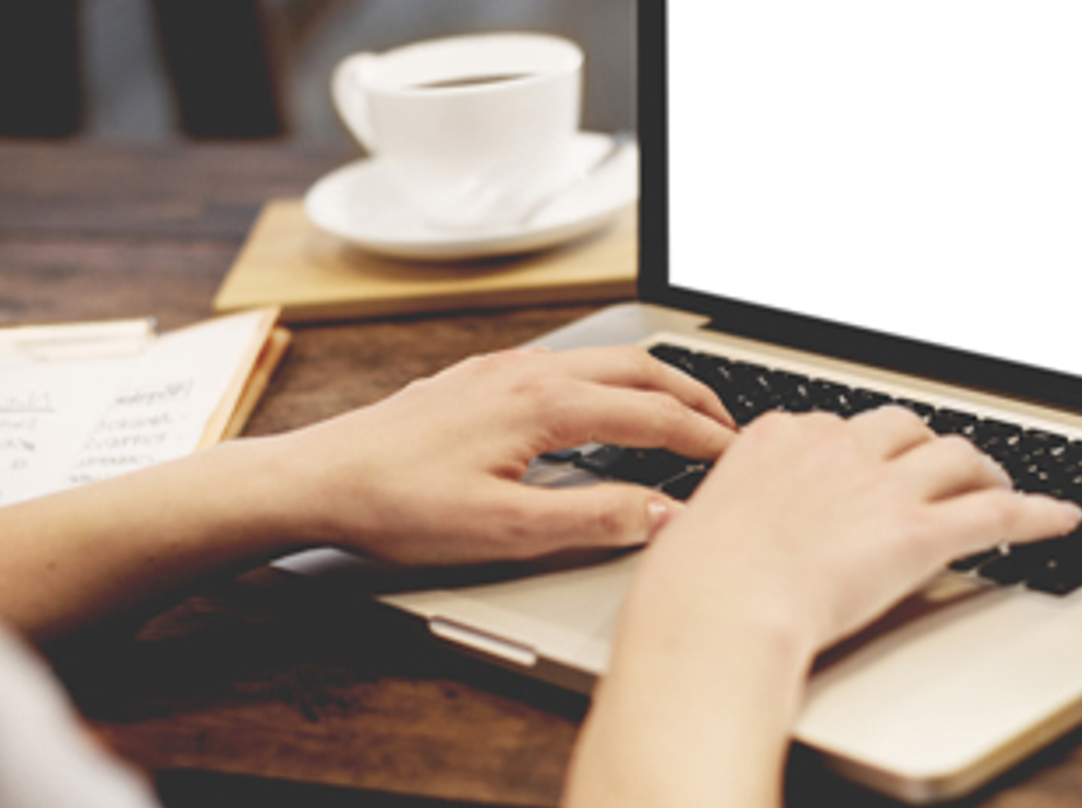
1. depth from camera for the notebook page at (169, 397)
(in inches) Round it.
about 38 in
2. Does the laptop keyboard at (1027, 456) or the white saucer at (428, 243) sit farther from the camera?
the white saucer
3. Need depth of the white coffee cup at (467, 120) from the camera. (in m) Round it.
about 1.05 m
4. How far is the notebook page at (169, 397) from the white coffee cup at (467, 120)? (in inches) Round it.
about 8 in
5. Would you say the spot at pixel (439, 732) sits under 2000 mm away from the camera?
yes
